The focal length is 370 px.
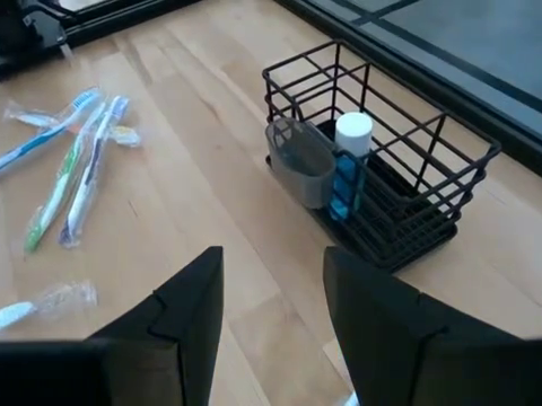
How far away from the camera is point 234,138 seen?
379 mm

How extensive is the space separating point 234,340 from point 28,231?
219 millimetres

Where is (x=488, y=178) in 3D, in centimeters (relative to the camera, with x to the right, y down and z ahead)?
(18.6, -2.1, 32.7)

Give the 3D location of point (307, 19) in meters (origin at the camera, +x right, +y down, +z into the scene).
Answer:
(0.050, -0.253, 0.505)

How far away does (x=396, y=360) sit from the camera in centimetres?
6.9

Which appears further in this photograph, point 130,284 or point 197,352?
point 130,284

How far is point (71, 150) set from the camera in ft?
1.197

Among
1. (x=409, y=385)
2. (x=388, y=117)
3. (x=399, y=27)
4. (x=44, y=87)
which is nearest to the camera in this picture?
(x=409, y=385)

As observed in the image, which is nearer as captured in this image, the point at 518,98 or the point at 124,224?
the point at 124,224

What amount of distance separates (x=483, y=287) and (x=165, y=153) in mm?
300

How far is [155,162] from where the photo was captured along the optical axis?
365mm

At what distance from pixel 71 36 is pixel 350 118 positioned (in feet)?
1.565

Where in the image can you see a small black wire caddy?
(414, 179)

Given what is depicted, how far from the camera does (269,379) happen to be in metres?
0.240

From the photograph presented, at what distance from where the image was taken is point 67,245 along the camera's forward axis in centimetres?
31.0

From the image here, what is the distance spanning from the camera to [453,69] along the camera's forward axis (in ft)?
5.832

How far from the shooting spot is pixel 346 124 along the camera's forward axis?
23.4cm

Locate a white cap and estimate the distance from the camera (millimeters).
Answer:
[353, 130], 230 millimeters

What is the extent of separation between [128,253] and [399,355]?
0.276 metres
